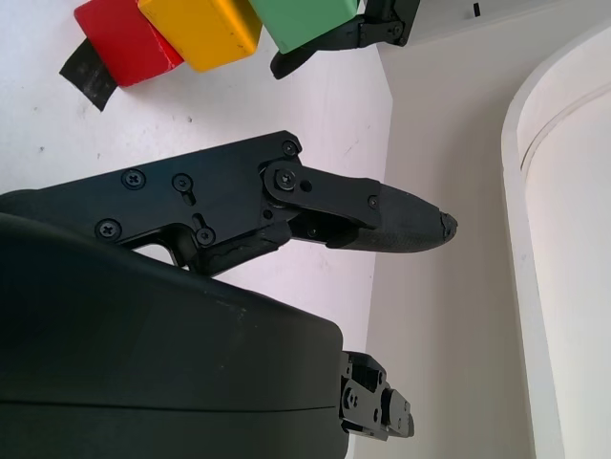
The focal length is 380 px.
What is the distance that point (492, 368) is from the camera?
58.5 centimetres

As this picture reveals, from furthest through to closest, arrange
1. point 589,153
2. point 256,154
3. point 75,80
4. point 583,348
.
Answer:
point 589,153, point 583,348, point 75,80, point 256,154

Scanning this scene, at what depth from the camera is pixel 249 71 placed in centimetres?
36.8

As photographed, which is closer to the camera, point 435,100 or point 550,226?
point 550,226

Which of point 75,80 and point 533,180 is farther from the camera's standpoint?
point 533,180

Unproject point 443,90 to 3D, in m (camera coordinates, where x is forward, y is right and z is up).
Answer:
(0.905, 0.315, 0.339)

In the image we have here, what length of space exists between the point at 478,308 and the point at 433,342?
0.314 feet

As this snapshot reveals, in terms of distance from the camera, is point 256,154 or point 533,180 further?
point 533,180

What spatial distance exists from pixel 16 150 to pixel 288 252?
274 mm

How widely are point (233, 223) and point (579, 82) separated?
86.4 centimetres

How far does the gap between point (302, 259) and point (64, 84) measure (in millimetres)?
300

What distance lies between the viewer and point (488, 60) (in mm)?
880

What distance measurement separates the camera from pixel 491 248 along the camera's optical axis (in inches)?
26.58

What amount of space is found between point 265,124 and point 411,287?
44.3cm

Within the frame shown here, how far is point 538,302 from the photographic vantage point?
20.50 inches

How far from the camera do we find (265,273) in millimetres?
389

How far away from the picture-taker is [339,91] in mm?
574

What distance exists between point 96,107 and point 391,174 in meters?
0.696

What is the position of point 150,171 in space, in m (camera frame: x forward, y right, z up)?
(0.076, -0.033, 0.012)

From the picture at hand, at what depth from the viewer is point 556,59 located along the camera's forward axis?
66.1 centimetres

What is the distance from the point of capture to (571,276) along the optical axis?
2.047ft

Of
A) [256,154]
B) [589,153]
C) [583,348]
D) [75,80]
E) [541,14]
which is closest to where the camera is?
[256,154]

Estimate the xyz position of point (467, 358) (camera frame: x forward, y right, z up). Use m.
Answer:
(0.607, 0.250, -0.207)
